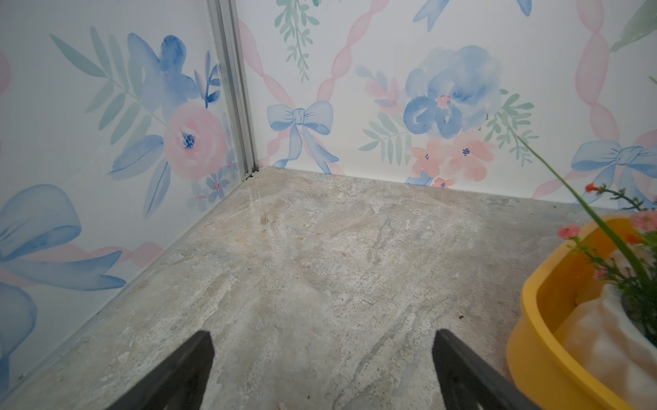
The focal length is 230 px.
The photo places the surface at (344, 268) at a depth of twenty-seven centimetres.
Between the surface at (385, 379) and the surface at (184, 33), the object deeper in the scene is the surface at (184, 33).
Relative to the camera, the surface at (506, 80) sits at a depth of thirty-seven centimetres.
